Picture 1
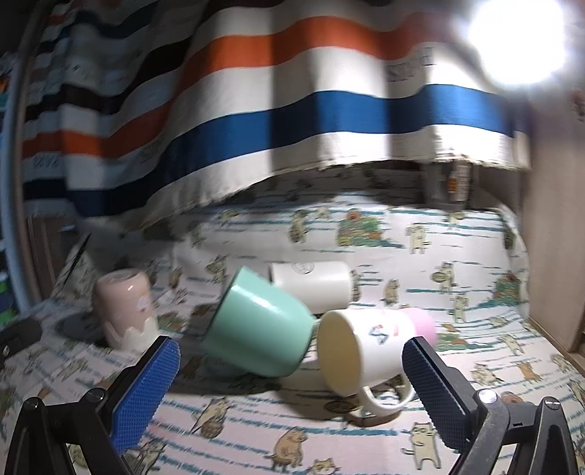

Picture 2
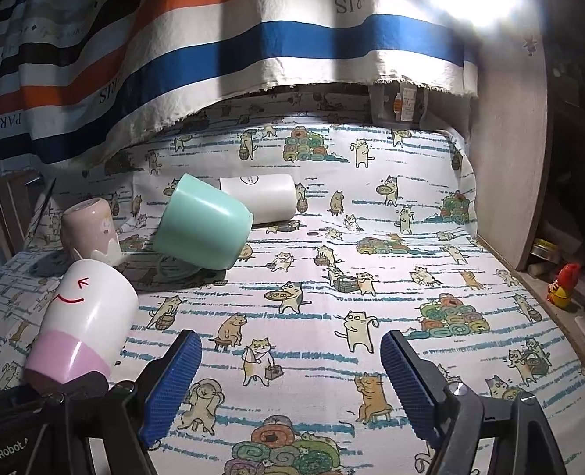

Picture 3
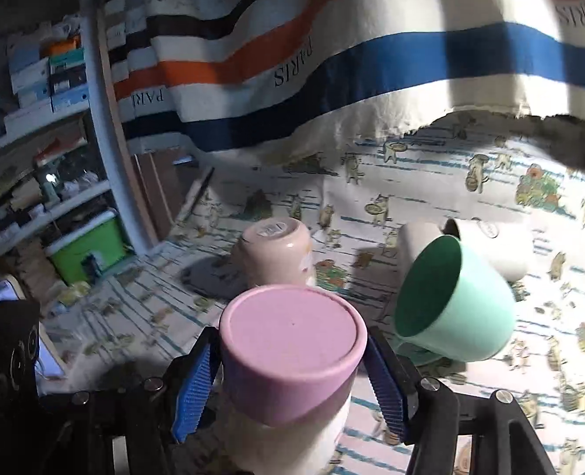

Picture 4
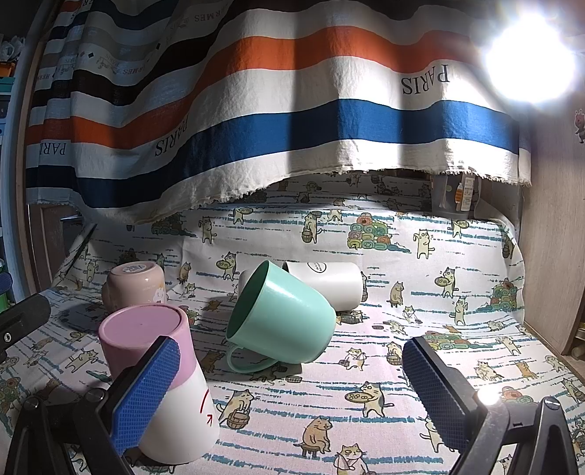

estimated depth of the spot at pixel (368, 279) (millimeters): 440
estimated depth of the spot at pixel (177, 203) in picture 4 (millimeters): 398
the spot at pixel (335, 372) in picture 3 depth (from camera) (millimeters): 85
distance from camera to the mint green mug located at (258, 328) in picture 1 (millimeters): 213
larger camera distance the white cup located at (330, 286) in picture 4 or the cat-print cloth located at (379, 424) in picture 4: white cup
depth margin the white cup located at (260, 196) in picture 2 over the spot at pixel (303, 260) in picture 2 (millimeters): 67
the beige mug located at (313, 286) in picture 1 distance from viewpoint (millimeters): 355
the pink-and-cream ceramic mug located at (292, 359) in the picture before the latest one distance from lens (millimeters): 89
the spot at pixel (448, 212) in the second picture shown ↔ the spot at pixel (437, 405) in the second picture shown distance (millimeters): 467
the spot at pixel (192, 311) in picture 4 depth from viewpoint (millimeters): 392
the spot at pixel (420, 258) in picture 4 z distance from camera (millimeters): 423
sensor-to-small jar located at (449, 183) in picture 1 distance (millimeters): 375
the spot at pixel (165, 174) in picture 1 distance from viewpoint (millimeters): 370
